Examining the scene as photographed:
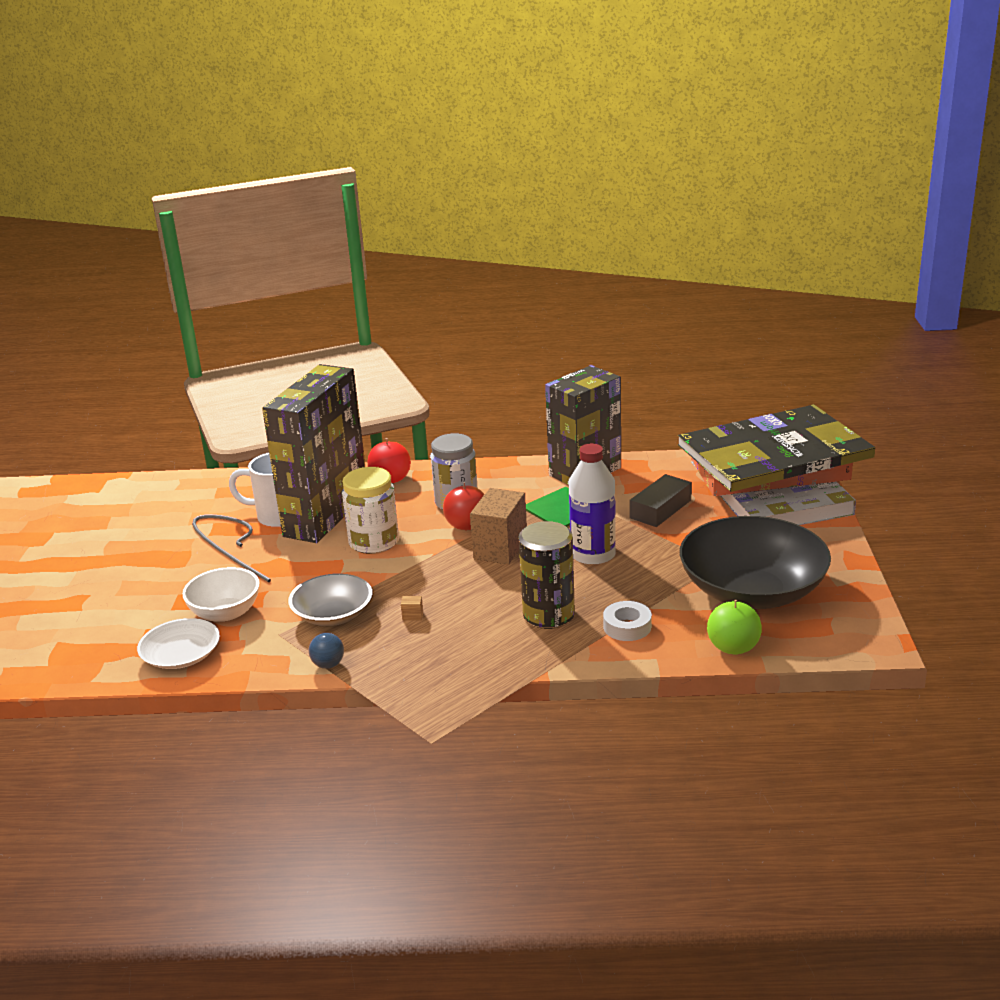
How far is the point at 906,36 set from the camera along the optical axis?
147.55 inches

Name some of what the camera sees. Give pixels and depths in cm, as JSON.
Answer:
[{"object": "ball", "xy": [326, 650], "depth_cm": 150.8}, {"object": "box", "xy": [313, 449], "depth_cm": 174.2}]

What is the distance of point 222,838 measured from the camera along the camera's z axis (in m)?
2.151

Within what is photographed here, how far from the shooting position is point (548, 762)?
227.5 centimetres

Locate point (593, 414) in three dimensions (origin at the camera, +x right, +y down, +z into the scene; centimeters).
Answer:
(13.7, -12.5, 185.4)

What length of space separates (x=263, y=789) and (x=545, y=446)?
1397mm

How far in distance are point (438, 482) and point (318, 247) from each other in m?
1.056

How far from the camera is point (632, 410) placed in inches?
138.70

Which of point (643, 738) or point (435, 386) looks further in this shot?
point (435, 386)

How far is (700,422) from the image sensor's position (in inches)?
135.24

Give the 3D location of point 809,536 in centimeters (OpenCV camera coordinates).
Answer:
(40.3, 4.8, 164.8)

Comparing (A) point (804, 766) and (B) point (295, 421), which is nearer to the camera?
(B) point (295, 421)

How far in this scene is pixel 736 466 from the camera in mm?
1766

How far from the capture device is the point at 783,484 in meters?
1.807

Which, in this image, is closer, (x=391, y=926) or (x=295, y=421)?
(x=295, y=421)

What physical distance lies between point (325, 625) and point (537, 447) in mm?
1819

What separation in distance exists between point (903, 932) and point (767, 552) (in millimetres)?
671

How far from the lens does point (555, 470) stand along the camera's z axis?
1913 millimetres
